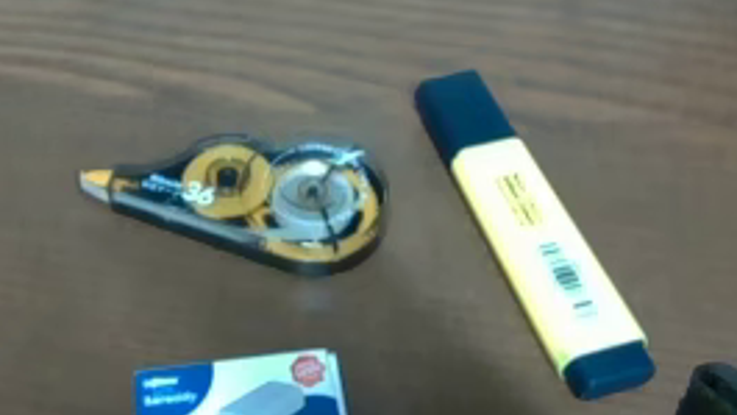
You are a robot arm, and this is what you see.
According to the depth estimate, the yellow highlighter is 24 cm from the camera.
